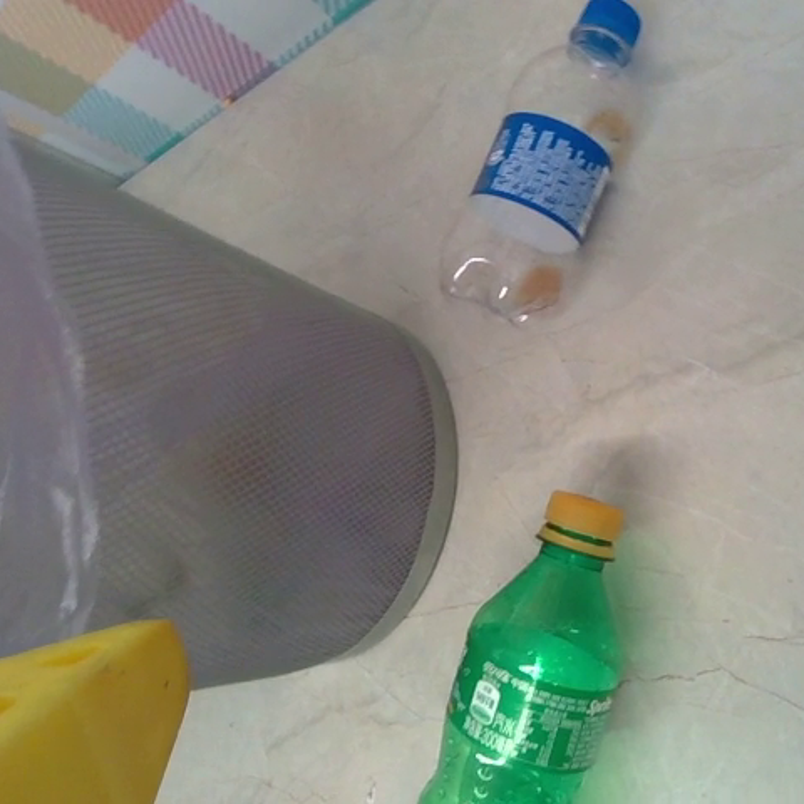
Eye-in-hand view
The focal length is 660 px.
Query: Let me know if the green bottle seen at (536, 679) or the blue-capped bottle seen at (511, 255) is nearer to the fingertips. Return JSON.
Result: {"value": "green bottle"}
